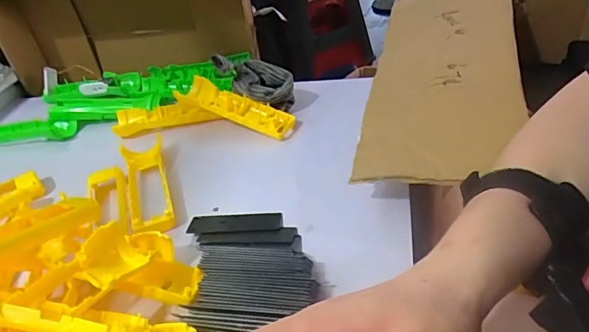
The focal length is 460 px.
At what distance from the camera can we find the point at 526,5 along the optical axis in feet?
2.14

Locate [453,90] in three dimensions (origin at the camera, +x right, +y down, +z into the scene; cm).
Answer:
(15.8, -7.5, 45.5)

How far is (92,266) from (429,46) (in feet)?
1.40

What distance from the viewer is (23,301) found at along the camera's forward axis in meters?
0.32

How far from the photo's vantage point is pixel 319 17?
80.05 inches

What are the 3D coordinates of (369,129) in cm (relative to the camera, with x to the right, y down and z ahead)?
(7.6, -3.7, 46.2)

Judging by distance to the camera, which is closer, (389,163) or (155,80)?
(389,163)

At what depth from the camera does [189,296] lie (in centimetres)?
36.3

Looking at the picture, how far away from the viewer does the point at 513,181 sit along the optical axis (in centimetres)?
28.5

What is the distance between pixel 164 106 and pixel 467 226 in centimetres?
48.7

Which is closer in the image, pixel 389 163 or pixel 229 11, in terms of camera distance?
pixel 389 163

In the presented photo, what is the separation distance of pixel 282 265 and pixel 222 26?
49.9cm

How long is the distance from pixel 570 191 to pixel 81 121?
24.51 inches

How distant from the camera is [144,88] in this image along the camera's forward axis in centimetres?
73.3

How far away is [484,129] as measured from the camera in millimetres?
408

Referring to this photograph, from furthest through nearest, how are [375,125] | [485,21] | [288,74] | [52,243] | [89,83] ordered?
[89,83] > [288,74] > [485,21] > [375,125] > [52,243]

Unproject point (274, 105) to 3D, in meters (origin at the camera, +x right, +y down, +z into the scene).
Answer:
(-0.027, -0.080, 0.608)

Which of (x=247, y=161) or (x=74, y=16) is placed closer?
(x=247, y=161)

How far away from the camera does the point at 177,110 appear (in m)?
0.64

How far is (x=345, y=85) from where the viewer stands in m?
0.67

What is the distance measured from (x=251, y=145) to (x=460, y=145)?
268 millimetres

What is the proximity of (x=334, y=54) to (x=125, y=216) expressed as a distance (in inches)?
65.55

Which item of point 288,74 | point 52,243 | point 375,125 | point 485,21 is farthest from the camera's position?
point 288,74
